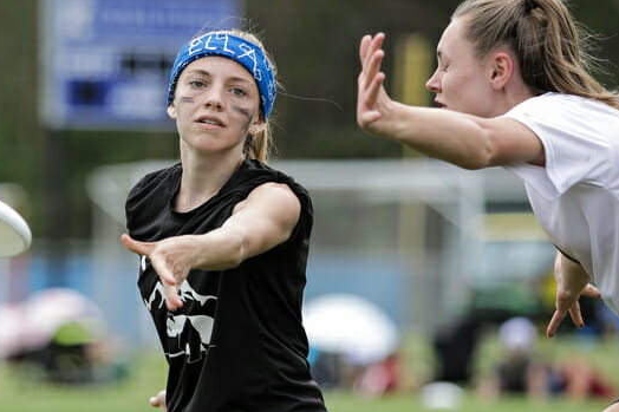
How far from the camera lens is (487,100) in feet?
23.8

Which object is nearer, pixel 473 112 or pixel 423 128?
pixel 423 128

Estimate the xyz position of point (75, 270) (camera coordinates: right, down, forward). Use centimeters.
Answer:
(-597, 165, 6296)

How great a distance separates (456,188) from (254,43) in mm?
47797

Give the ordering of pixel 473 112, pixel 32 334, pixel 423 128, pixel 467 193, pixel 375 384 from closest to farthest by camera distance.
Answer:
pixel 423 128
pixel 473 112
pixel 375 384
pixel 32 334
pixel 467 193

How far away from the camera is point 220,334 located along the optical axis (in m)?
7.35

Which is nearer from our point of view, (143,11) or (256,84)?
(256,84)

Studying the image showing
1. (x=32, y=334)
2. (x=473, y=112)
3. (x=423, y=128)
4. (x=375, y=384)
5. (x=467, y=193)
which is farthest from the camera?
(x=467, y=193)

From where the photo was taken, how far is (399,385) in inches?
1443

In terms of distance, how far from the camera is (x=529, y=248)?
5762 centimetres

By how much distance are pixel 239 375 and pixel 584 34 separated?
167 centimetres

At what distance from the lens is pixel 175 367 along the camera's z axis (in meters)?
7.76

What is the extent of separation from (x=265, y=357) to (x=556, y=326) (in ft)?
5.48

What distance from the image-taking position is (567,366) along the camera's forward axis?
33920 millimetres

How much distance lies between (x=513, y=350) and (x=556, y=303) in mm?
25759

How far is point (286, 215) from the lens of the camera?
7.12 m

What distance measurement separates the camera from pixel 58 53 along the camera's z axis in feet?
138

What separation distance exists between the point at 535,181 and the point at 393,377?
29.9 meters

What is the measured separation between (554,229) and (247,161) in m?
1.13

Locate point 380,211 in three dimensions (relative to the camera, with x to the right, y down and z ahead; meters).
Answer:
(1.74, 0.14, 60.35)

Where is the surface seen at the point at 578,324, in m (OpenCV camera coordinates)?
(0.98, 0.43, 9.04)

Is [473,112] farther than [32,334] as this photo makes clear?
No

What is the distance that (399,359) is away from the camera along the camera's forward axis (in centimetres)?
3832
